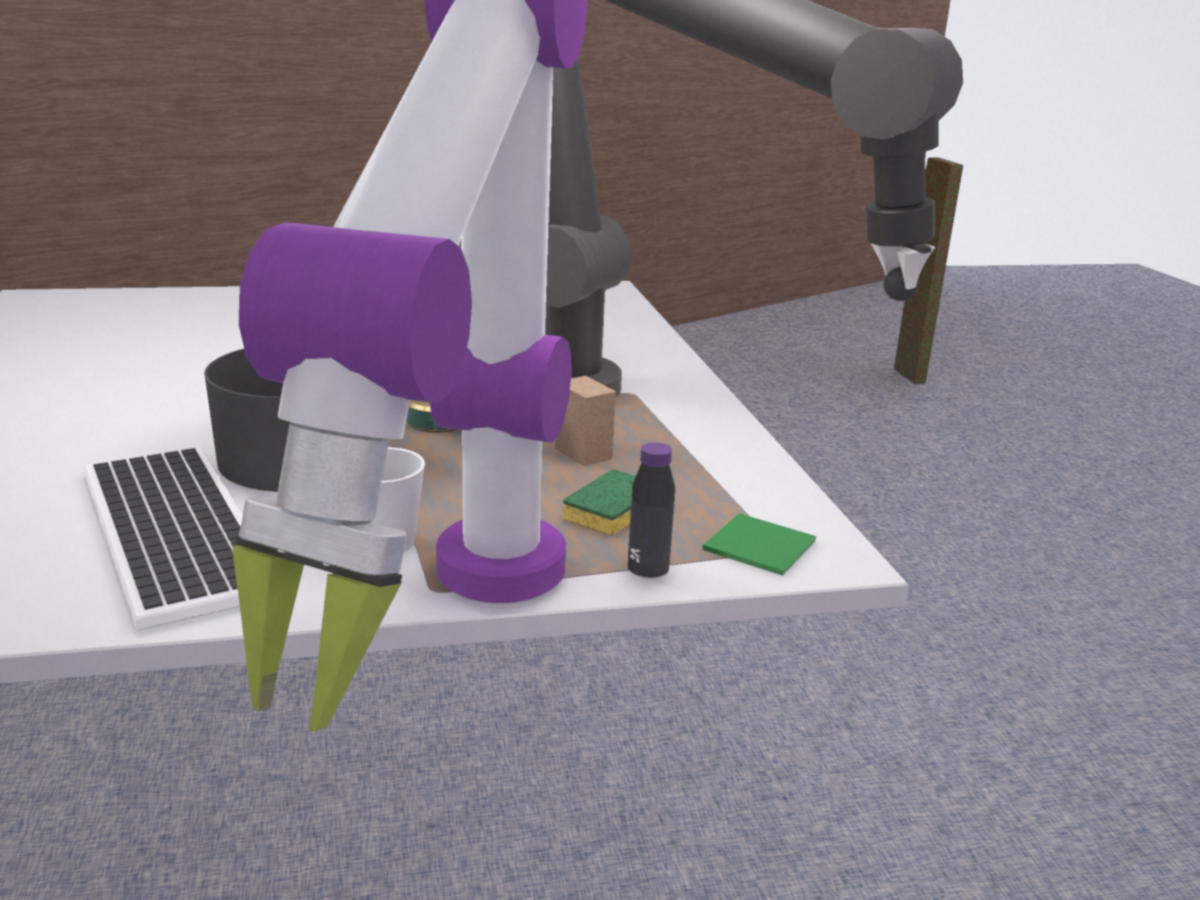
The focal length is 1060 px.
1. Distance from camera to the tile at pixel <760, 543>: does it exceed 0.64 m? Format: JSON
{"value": true}
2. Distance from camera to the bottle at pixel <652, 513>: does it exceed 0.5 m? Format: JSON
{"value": true}
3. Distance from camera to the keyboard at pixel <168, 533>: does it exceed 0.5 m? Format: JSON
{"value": true}
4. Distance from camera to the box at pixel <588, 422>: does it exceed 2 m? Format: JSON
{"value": false}
